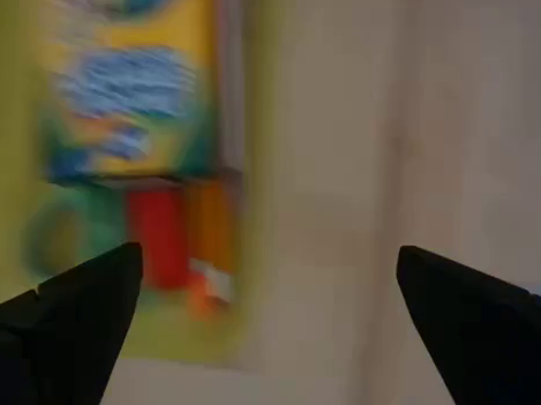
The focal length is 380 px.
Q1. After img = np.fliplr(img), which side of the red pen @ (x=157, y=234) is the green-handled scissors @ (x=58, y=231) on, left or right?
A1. right

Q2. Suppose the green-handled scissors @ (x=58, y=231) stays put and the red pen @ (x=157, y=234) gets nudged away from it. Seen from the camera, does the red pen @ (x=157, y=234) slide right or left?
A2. right

